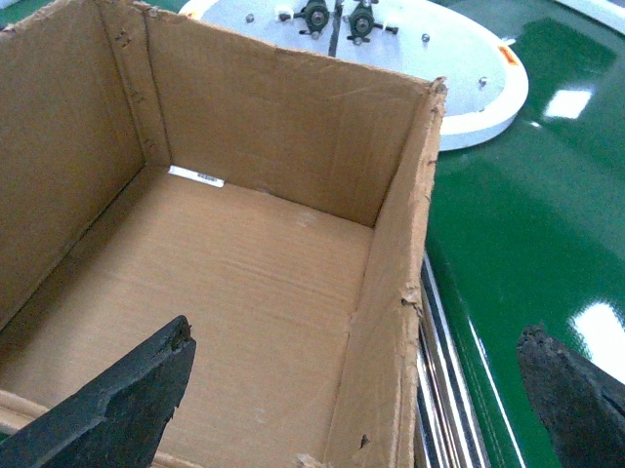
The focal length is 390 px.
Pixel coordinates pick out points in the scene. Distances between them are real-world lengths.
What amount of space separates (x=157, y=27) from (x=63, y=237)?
0.220 metres

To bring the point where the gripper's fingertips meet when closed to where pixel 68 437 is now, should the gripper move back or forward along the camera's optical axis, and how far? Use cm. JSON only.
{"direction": "back", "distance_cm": 4.0}

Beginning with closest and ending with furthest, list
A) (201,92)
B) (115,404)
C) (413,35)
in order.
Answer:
(115,404) → (201,92) → (413,35)

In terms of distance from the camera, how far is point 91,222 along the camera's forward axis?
0.415 m

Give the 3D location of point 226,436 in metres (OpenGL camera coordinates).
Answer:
(-0.074, -0.154, -0.306)

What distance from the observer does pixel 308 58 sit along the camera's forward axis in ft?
1.104

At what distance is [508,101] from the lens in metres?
0.665

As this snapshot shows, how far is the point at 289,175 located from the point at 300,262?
0.101m

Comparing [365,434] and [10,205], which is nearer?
[365,434]

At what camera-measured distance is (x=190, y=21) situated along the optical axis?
340 millimetres

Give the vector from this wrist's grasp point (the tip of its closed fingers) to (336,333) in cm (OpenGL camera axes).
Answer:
(0.7, -6.6, -27.5)

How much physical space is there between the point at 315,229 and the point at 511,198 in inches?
12.13

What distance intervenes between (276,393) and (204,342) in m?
0.080

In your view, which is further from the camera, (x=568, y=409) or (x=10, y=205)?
(x=10, y=205)

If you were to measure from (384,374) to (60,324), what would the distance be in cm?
30.7

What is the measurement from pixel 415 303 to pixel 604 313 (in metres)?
0.402

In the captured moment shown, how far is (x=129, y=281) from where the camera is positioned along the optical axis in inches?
14.94

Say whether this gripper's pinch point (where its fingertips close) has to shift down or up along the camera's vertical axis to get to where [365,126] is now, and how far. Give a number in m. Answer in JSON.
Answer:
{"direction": "up", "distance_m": 0.133}

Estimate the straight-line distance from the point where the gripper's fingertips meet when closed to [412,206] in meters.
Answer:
0.149

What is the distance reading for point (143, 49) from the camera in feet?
1.208

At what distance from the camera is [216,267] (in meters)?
0.403

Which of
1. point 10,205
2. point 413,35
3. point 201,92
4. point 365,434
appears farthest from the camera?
point 413,35

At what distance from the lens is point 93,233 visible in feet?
1.336

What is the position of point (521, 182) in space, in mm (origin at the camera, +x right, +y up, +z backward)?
(309, 91, -591)

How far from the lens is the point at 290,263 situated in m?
0.419

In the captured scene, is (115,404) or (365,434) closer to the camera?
(115,404)

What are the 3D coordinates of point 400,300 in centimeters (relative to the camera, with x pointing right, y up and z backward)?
(3.9, -2.8, -18.8)
